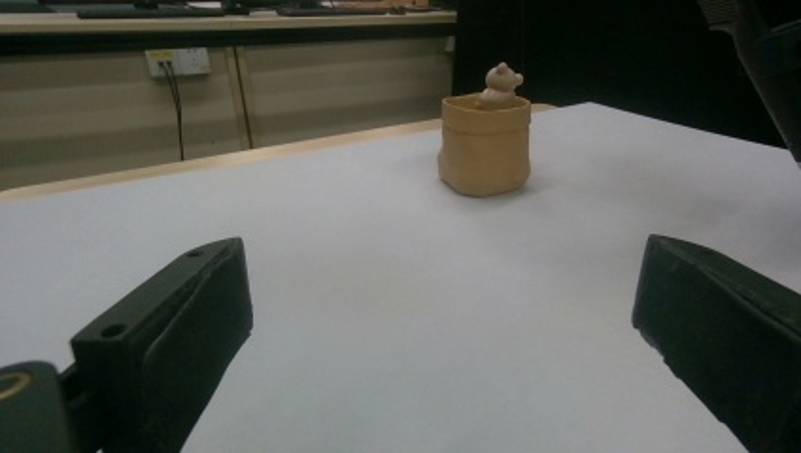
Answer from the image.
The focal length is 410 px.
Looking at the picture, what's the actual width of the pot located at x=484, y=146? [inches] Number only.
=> 3
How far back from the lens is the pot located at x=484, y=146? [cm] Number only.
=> 34
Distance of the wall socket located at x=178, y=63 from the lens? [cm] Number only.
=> 125
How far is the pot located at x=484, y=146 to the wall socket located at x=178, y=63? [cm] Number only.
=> 126
